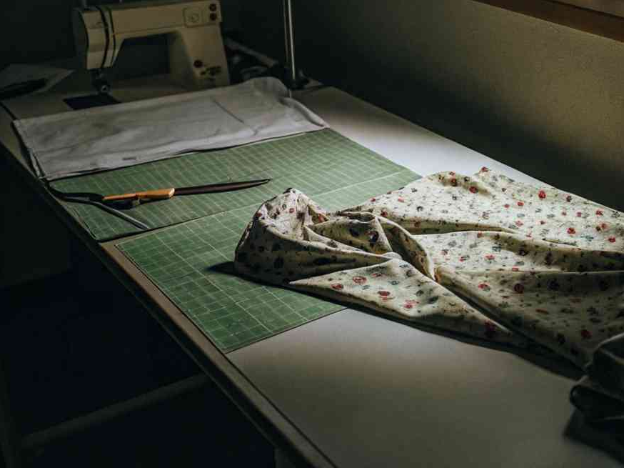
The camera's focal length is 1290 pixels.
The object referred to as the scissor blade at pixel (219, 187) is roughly 0.18 metres long.
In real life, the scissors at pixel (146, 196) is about 0.39 metres long.
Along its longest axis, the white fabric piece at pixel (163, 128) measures 0.60 metres.
